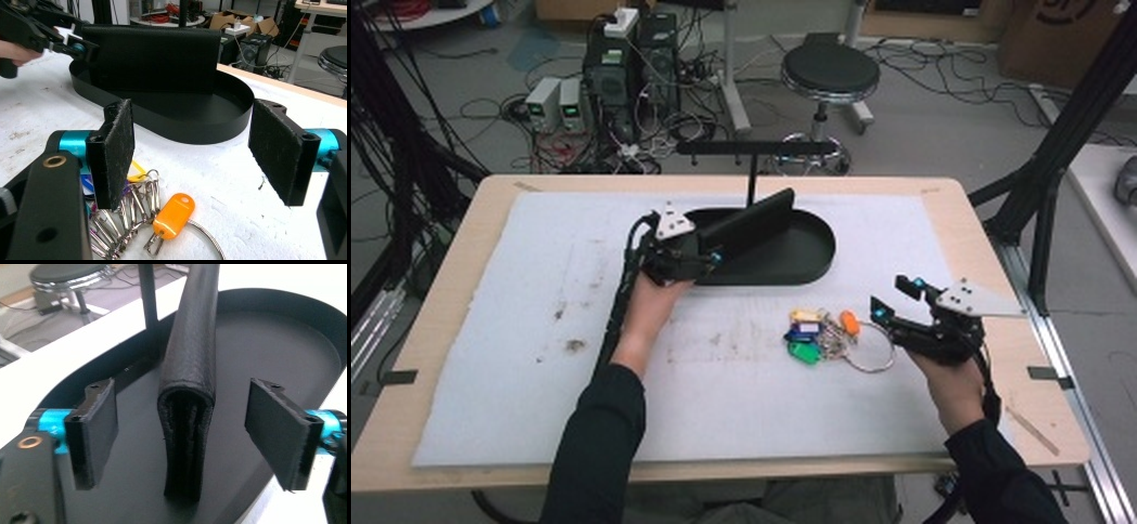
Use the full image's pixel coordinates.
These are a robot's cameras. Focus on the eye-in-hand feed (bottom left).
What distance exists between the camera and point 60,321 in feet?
5.593

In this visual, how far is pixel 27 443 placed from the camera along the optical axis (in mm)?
65

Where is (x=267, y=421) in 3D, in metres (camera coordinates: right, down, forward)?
(0.036, 0.011, 0.094)

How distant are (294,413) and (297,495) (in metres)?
0.088

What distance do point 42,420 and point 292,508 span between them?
5.41 inches

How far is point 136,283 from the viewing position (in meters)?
2.058

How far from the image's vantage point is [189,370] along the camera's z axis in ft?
0.255

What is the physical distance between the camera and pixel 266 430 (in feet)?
0.309

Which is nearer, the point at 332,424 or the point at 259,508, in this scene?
the point at 332,424

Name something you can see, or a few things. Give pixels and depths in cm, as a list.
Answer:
- tray floor (277,345): 24.1 cm
- wallet (189,394): 7.5 cm

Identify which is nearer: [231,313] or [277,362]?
[277,362]

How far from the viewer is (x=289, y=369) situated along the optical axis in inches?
8.47

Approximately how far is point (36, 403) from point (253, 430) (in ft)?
0.617

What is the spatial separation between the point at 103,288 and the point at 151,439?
219.7 cm

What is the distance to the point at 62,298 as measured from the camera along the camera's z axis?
5.905 feet

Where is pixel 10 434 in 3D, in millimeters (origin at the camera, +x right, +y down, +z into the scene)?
(-132, 33, 183)

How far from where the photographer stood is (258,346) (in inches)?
9.52

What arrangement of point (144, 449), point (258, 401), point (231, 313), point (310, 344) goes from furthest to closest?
point (231, 313)
point (310, 344)
point (144, 449)
point (258, 401)
